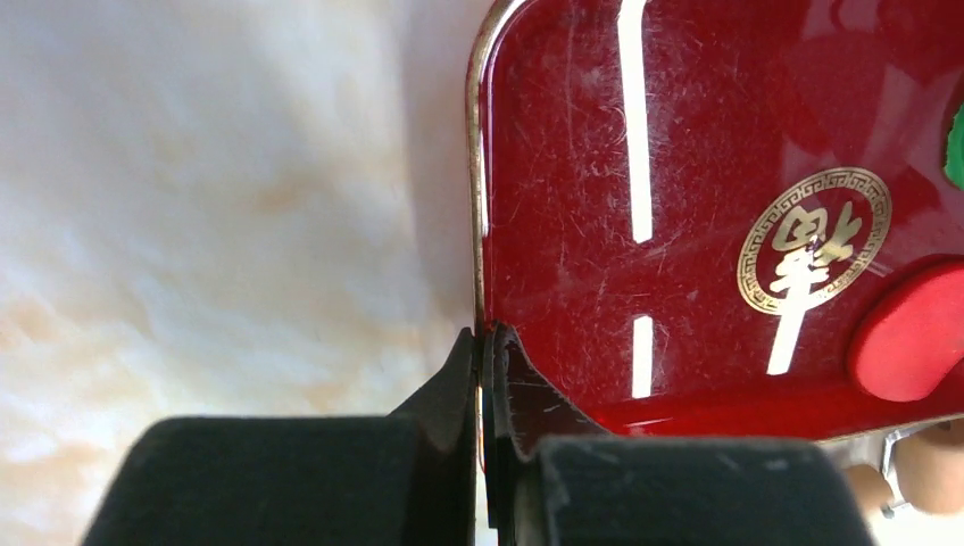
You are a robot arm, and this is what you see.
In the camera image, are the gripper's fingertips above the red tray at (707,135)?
No.
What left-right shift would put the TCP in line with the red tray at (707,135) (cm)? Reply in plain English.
That's 6 cm right.
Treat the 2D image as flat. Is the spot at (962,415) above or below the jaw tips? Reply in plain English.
In the 2D image, the spot at (962,415) is below the jaw tips.
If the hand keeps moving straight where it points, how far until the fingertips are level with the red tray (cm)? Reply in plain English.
The red tray is 4 cm ahead.
